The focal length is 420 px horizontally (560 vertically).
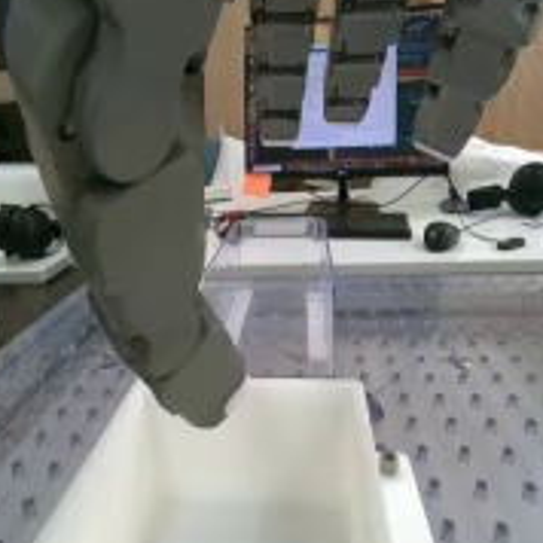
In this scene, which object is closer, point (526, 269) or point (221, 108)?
point (526, 269)

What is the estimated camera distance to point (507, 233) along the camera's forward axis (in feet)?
3.00

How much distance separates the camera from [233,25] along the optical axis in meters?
2.60

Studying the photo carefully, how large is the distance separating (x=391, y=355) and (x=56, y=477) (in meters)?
0.25

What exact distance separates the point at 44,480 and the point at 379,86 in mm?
1028

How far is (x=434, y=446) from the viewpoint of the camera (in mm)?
248

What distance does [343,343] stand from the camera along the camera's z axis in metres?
0.36

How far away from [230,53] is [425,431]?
264.1 cm

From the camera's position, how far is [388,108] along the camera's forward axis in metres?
1.07

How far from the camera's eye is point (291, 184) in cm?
138.7

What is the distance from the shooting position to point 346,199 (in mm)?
1186

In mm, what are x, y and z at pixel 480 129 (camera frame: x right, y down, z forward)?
(1192, -612, 2412)

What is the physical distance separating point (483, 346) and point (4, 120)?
4.463ft

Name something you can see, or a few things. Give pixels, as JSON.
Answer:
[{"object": "clear box", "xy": [269, 288]}]

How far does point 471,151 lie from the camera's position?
110.6cm

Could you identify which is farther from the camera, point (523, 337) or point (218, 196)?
point (218, 196)

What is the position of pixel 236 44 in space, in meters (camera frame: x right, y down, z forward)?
(-0.222, -1.080, 2.617)

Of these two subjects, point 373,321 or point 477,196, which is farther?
point 477,196
